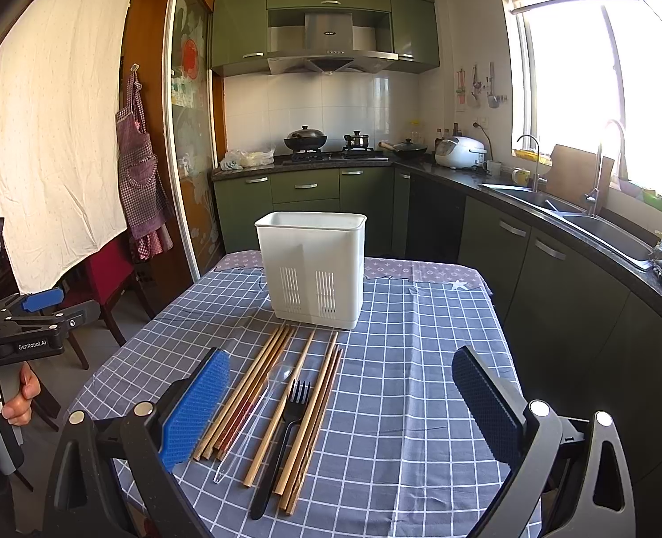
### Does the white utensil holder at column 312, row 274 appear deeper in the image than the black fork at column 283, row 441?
Yes.

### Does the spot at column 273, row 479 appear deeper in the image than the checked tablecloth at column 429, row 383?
No.

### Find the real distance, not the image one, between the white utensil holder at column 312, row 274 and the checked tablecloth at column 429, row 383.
Roughly 20.5 cm in a straight line.

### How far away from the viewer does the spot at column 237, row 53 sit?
142.2 cm from the camera.

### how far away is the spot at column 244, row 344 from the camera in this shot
Estimated at 37.5 cm.

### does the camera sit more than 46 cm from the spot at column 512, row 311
Yes.

